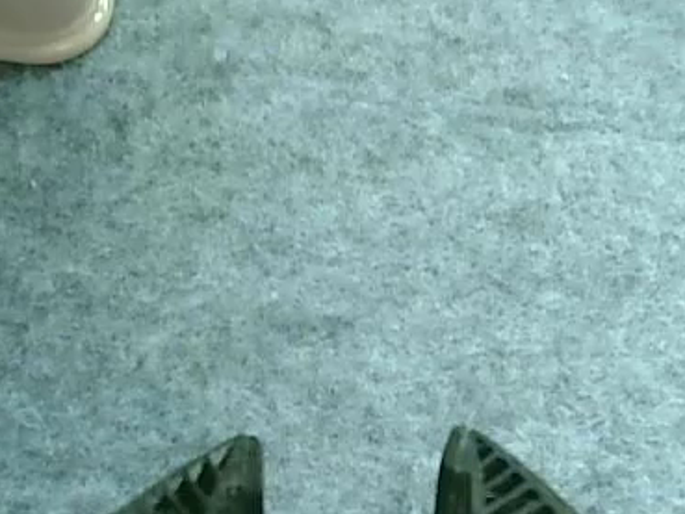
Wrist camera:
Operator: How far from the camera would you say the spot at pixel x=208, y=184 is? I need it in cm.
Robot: 19.5cm
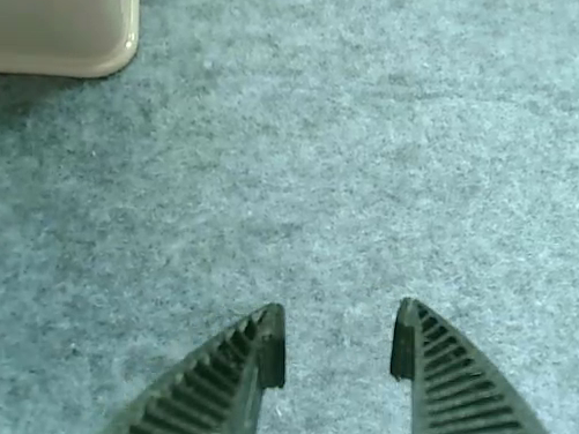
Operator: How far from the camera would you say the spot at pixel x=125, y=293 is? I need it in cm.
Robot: 17.7cm
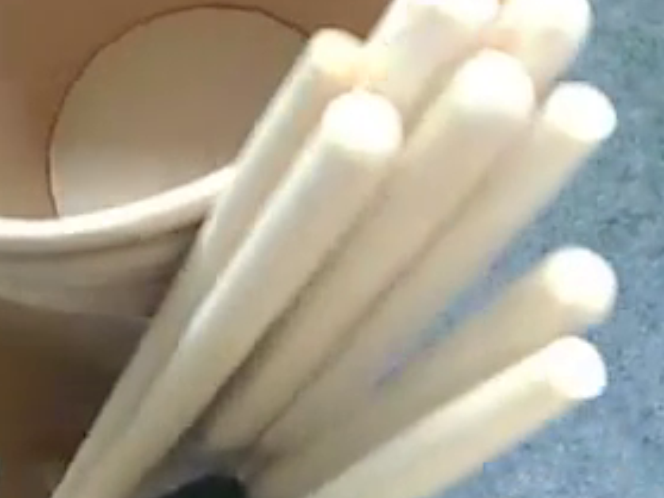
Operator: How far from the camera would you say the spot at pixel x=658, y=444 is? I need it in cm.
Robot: 26.0cm
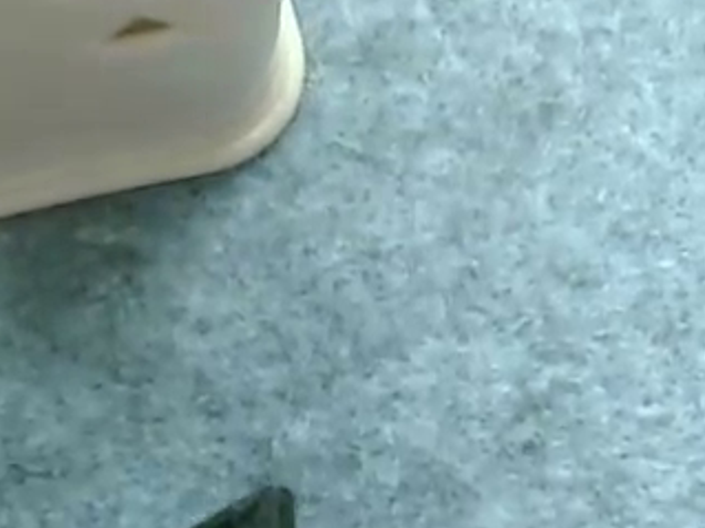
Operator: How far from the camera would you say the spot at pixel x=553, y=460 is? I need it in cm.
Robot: 15.6cm
